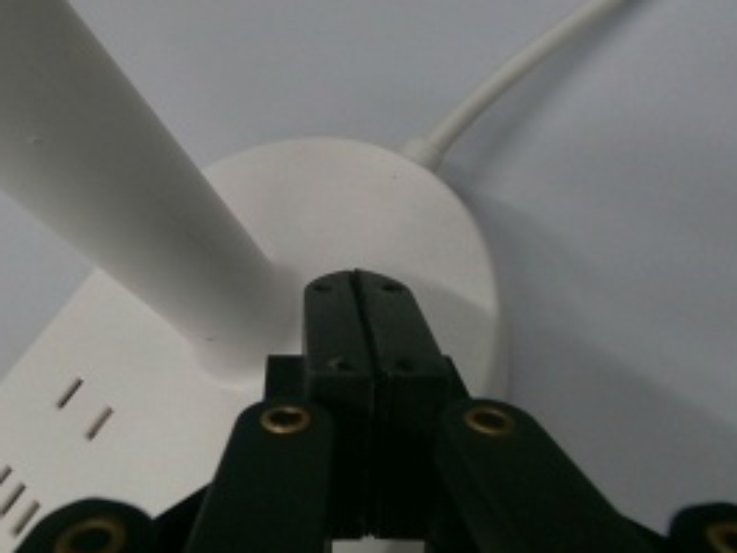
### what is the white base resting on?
The white base is on a plain pale grey surface.

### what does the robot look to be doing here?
unclear, closed gripper hovering near a white base

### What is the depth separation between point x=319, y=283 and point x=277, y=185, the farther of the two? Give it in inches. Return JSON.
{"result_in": 1.9}

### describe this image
A closed black gripper with brass-coloured pivots is in front of a white slotted base that has a thick white post and a white cable, all on a pale surface.

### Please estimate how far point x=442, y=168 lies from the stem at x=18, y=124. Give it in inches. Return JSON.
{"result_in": 5.0}

